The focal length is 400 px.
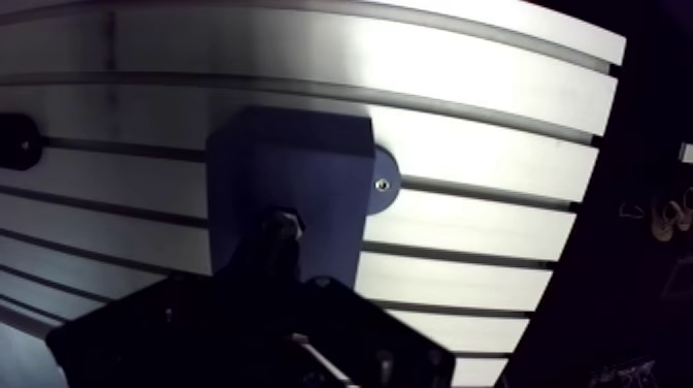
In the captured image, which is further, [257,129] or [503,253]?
[503,253]

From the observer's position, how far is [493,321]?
0.294 metres

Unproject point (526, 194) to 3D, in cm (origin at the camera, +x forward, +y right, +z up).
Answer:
(25.1, 12.7, 0.7)

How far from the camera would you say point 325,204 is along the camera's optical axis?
0.174m

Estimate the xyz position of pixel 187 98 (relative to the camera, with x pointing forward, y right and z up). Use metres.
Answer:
(0.224, -0.095, 0.065)

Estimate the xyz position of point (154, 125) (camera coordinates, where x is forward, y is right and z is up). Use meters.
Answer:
(0.233, -0.122, 0.051)

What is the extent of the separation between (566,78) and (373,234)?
0.531ft

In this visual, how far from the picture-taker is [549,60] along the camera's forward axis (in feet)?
0.663

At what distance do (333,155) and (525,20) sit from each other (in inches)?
5.60

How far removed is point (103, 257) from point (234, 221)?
0.631 ft

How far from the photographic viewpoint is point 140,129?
9.22 inches

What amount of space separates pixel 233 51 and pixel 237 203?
9.7cm

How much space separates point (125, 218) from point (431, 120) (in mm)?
229

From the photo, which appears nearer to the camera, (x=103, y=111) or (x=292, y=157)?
(x=292, y=157)

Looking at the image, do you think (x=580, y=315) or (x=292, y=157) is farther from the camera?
(x=580, y=315)

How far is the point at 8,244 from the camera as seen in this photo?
29.0 centimetres

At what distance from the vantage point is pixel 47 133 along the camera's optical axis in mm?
237

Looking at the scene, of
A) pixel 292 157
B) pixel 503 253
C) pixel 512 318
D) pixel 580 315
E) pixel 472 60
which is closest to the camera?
pixel 292 157

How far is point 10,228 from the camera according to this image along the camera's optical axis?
0.281 m

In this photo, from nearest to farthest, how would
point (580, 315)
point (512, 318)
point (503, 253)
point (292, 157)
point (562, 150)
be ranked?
point (292, 157) → point (562, 150) → point (503, 253) → point (512, 318) → point (580, 315)

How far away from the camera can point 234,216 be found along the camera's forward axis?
178 mm

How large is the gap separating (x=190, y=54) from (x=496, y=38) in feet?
0.596

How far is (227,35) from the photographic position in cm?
20.6
